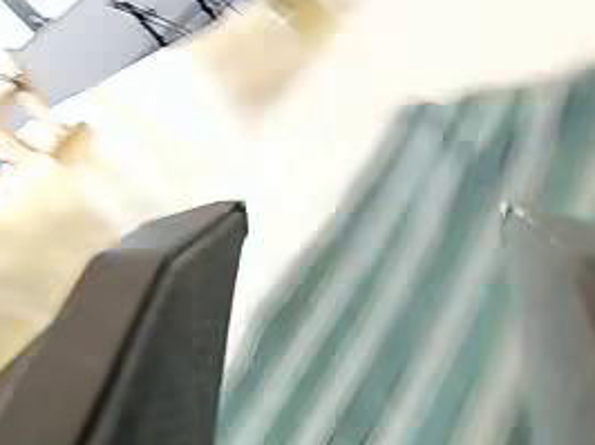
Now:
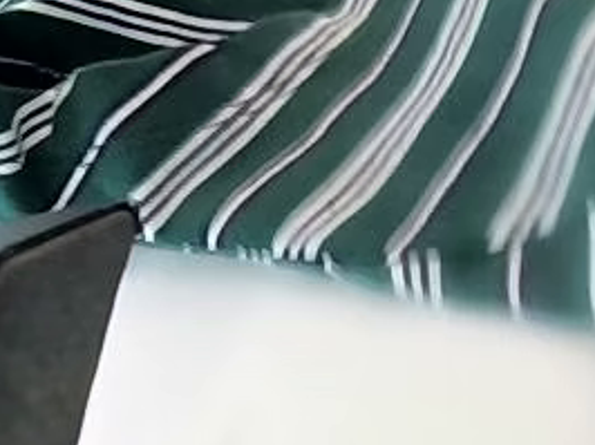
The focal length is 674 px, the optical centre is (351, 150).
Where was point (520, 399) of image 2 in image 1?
out of view
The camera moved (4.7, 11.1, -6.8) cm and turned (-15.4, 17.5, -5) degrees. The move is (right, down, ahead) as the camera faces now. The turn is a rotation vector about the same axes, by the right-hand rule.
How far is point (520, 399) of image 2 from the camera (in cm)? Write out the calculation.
In image 1: out of view, so can't triangulate
Estimated depth ≈ 11.7 cm
